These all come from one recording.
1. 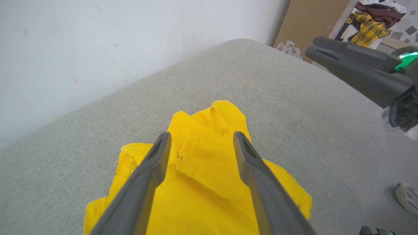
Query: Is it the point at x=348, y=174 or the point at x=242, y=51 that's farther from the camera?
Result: The point at x=242, y=51
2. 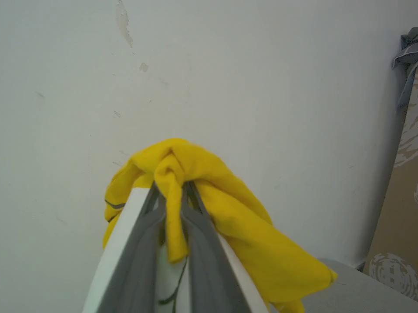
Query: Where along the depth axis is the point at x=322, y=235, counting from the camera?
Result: 82.4 cm
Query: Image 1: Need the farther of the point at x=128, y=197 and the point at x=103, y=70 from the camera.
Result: The point at x=103, y=70
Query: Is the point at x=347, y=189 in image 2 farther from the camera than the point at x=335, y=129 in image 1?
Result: Yep
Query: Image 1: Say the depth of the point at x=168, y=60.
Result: 55.5 cm
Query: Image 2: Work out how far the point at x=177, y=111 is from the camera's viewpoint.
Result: 43.9 cm
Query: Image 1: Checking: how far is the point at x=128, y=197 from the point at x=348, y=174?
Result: 32.1 cm
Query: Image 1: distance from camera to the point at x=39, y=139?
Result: 25.7 cm
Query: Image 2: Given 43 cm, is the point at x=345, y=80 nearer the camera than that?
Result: Nope
